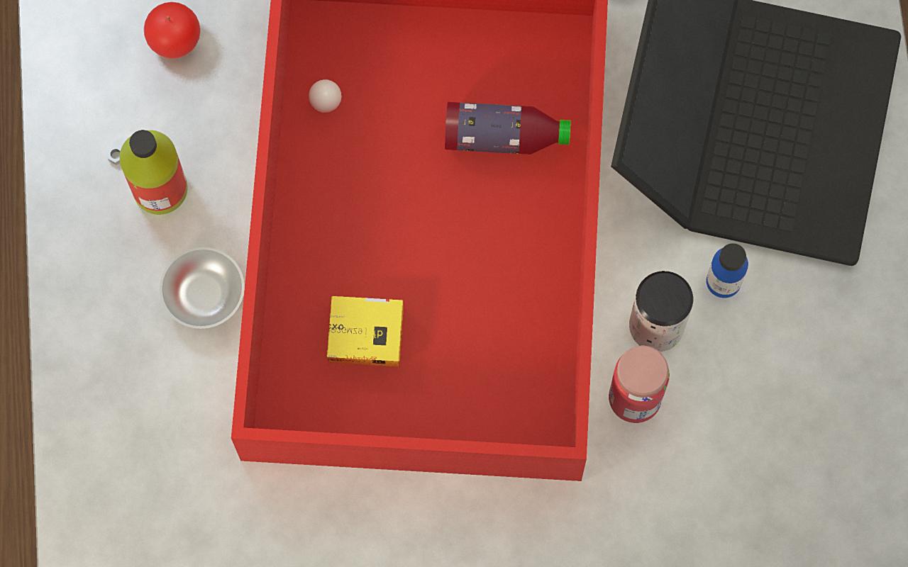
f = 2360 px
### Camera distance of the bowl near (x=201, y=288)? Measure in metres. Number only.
2.83

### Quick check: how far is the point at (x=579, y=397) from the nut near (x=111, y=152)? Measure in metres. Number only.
0.66

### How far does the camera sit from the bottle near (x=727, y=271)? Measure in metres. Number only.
2.74

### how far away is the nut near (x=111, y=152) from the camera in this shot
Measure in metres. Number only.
2.87

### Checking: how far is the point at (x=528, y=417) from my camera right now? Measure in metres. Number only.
2.78

